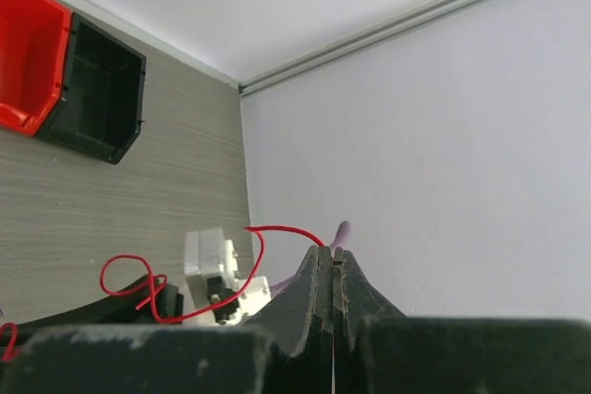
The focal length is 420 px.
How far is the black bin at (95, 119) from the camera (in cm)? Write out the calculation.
Physical size ≈ 18.2 cm
Edge pixels: (82, 151), (116, 40)
Size in the image = sqrt((116 - 82)^2 + (151 - 40)^2) = 116 px
Depth = focal length * physical size / size in the image = 420 * 18.2 / 116 = 65.9 cm
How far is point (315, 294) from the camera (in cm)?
10.0
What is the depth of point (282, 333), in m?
0.077
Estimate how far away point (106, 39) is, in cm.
63.3
